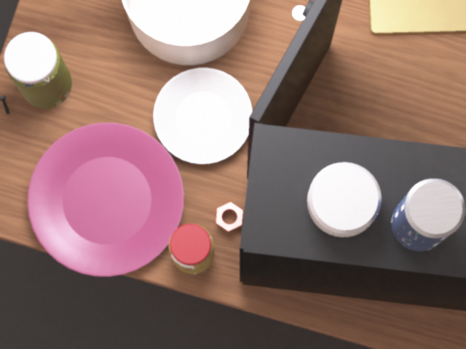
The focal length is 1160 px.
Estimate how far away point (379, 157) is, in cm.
140.0
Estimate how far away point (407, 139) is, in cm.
182.1
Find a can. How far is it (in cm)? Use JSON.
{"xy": [428, 214], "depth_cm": 126.3}
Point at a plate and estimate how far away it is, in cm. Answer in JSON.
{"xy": [105, 199], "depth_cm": 180.1}
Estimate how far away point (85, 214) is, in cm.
179.7
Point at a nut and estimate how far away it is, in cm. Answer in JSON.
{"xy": [226, 209], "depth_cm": 178.1}
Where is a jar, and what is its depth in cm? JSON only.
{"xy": [38, 70], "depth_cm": 168.7}
